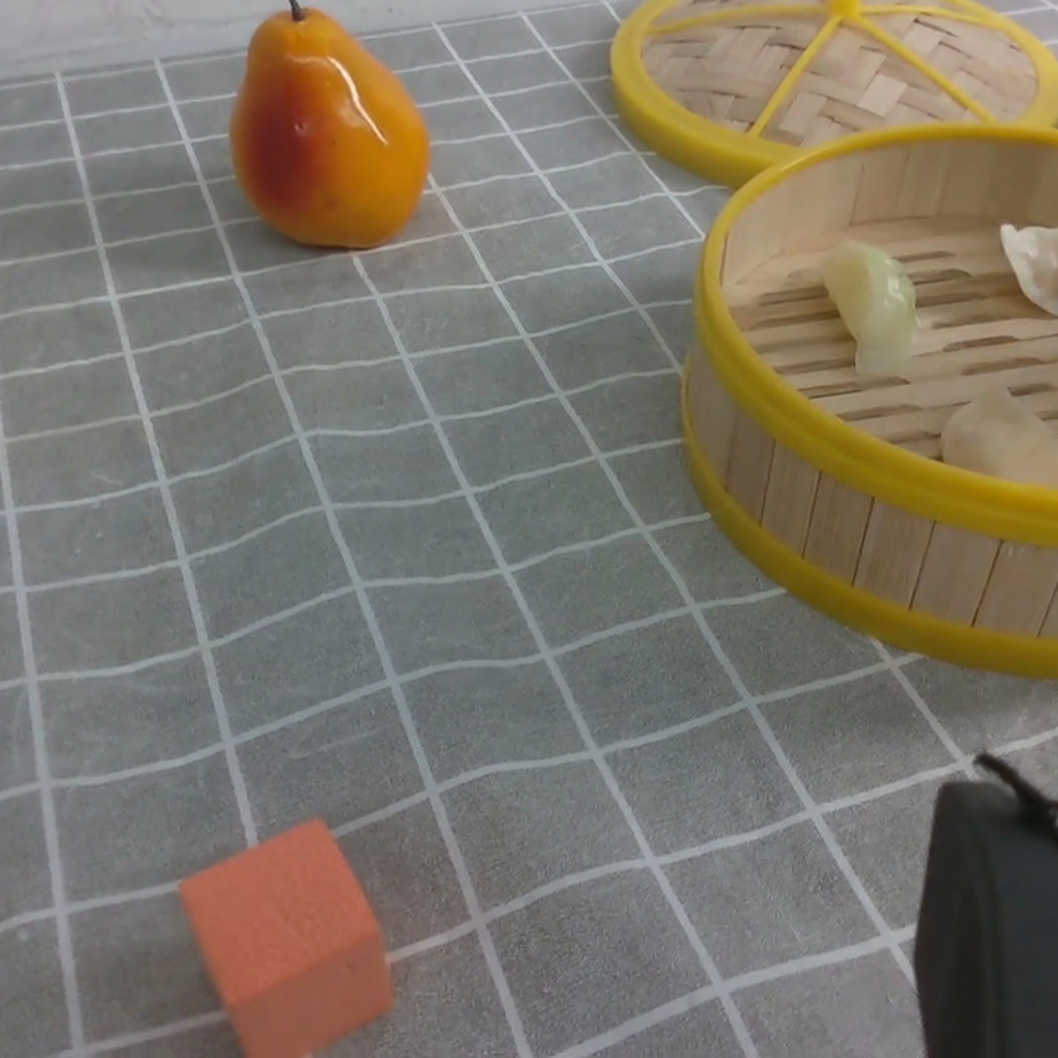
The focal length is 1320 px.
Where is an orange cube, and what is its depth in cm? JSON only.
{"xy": [281, 916], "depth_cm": 29.3}
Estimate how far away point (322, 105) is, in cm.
49.6
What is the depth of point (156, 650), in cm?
39.3
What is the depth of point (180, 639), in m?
0.40
